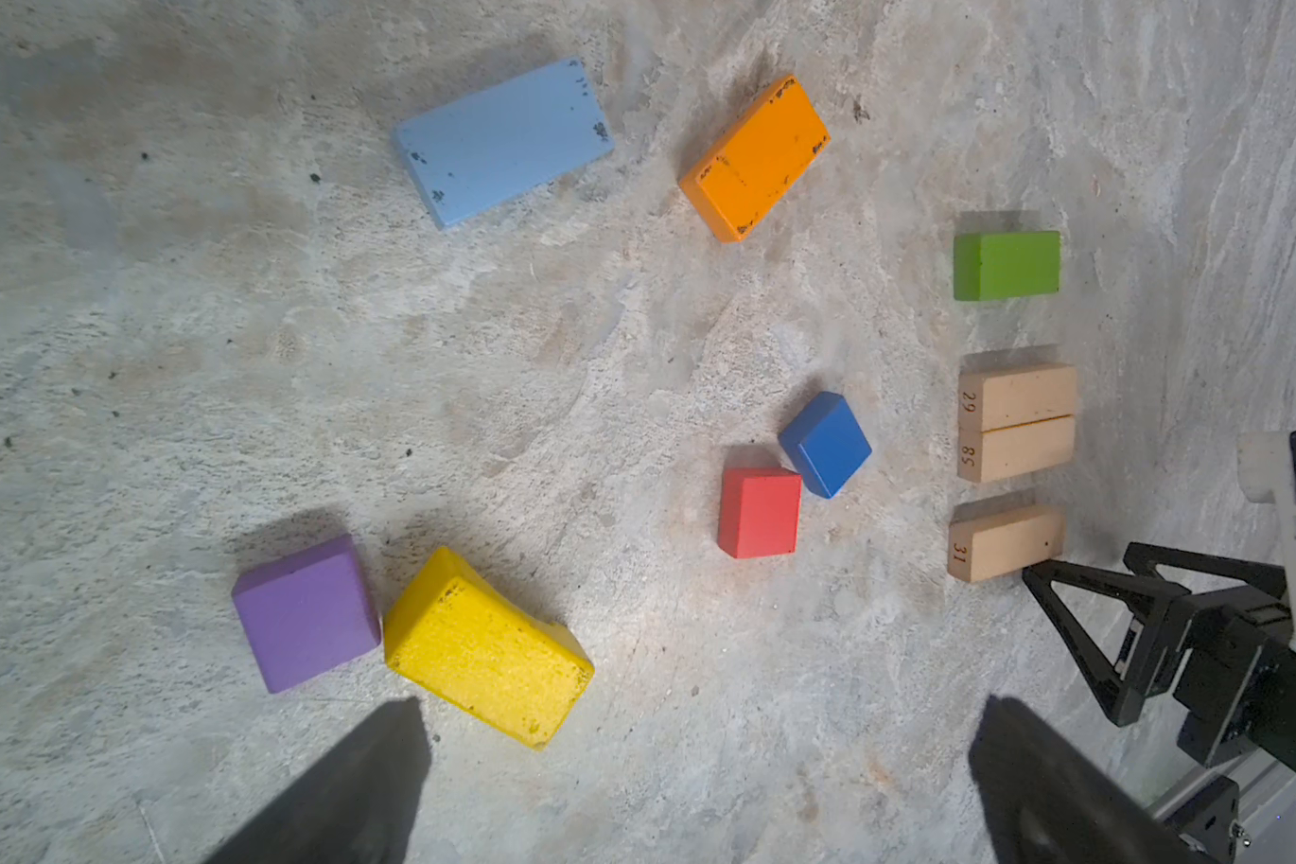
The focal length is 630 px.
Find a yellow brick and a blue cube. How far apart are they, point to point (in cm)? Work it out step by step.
Yellow brick: pixel (502, 664), depth ≈ 19.3 cm
Blue cube: pixel (824, 443), depth ≈ 26.3 cm
Difference in the image plane ≈ 12.4 cm
Depth difference = 26.3 - 19.3 = 7.0 cm
Total distance = sqrt(difference in the image plane^2 + depth difference^2) = sqrt(12.4^2 + 7.0^2) = 14.2 cm
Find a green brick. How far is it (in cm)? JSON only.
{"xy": [1007, 266], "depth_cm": 30.7}
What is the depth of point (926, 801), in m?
0.34
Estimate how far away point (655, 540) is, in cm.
24.6
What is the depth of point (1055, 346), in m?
0.35
